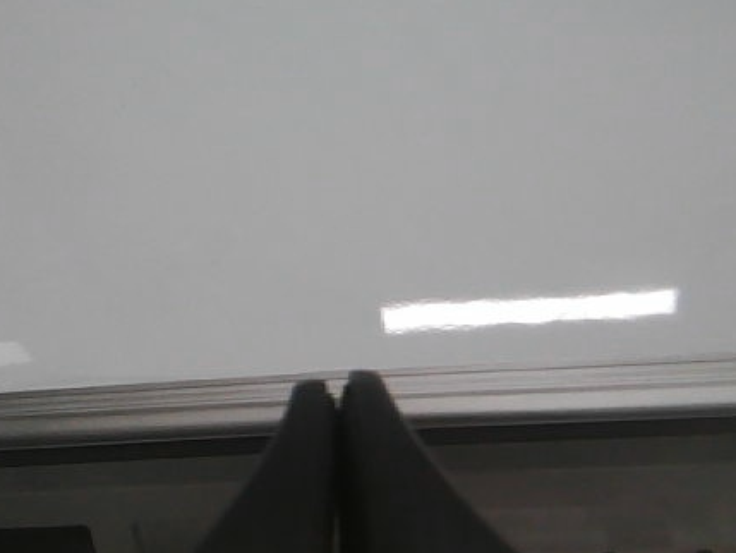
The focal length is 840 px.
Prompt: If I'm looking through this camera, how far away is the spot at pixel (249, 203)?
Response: About 12.8in

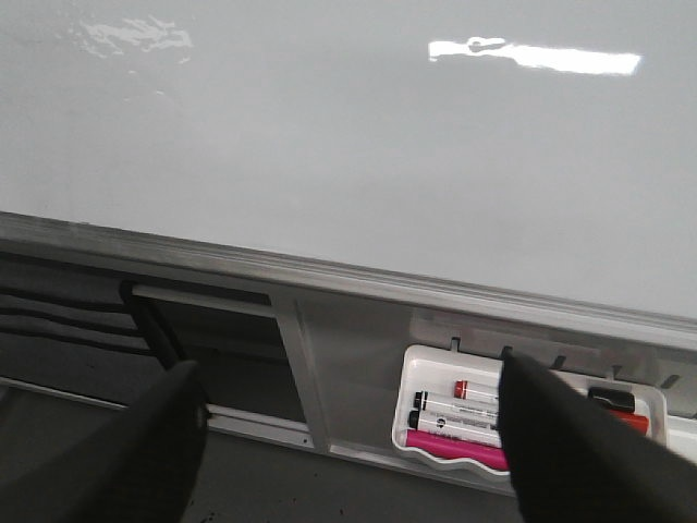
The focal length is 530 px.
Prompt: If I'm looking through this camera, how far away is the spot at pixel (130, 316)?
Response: About 19.3in

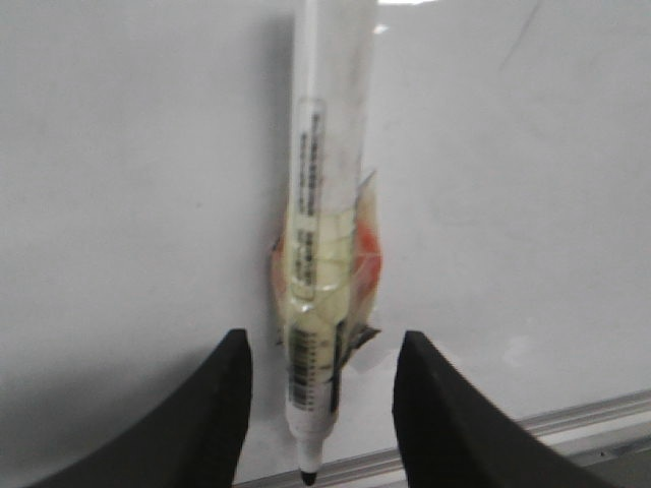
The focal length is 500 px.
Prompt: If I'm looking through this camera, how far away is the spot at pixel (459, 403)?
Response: About 3.3in

